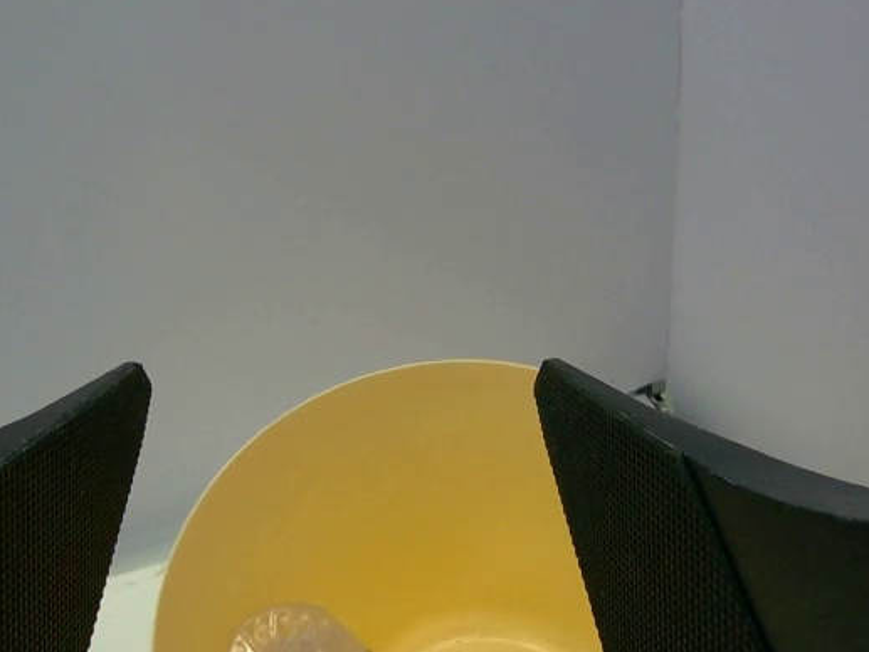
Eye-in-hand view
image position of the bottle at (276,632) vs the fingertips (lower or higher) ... lower
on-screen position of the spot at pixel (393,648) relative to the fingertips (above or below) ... below
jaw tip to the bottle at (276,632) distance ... 20.2 centimetres
